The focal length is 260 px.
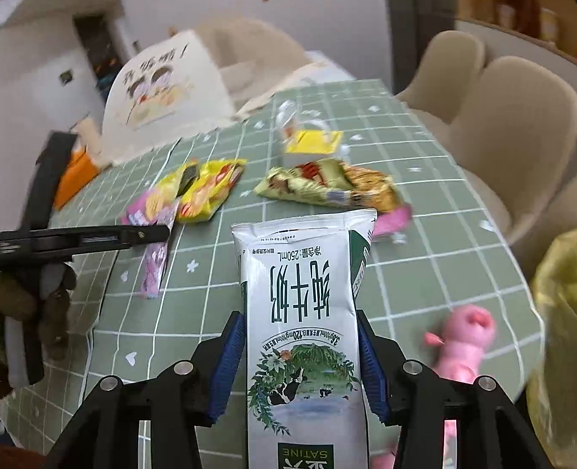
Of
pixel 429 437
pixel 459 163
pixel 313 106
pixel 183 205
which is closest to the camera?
pixel 429 437

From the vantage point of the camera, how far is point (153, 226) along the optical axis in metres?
0.230

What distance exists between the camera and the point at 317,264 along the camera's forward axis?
12.1 cm

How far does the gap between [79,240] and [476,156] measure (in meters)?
0.979

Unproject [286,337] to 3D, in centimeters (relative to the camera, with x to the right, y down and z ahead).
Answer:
(-0.1, 4.4, 10.5)

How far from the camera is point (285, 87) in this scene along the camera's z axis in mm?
557

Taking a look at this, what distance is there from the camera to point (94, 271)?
27.9cm

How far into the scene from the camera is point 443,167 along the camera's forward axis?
26.9 cm

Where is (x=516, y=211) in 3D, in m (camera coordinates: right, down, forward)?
(0.659, -0.082, 0.549)

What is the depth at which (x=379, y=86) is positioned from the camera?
1.566 feet

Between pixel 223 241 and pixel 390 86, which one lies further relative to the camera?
pixel 390 86

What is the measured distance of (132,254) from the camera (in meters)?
0.282

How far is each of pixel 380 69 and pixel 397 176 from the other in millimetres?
1913

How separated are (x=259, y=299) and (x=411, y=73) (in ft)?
6.005

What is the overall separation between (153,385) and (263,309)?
6.1 cm

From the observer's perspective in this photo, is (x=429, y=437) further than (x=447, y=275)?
No

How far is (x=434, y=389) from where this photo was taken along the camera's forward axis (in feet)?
0.194

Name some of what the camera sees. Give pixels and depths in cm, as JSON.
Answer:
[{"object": "milk carton", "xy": [300, 332], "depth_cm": 10.5}]
